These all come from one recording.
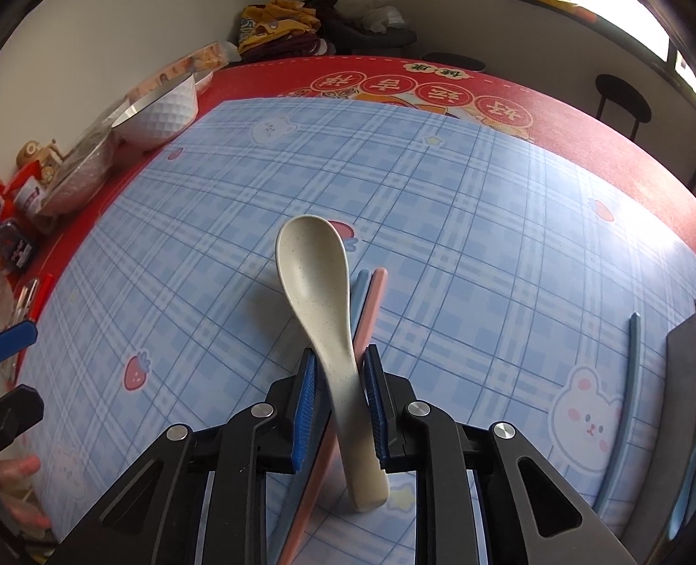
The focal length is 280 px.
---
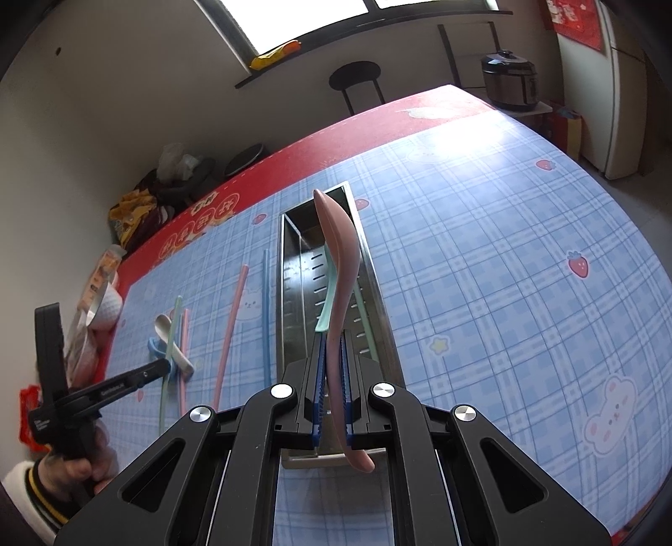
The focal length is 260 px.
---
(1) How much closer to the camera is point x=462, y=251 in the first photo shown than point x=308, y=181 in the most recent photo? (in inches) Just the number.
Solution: 10.5
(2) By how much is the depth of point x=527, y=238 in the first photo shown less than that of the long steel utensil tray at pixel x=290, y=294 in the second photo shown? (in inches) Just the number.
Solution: 4.1
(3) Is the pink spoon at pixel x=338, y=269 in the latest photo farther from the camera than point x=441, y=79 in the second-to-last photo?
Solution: no
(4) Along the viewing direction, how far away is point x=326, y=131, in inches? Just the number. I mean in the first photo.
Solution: 9.1
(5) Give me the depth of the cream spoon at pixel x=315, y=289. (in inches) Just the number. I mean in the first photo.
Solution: 5.2
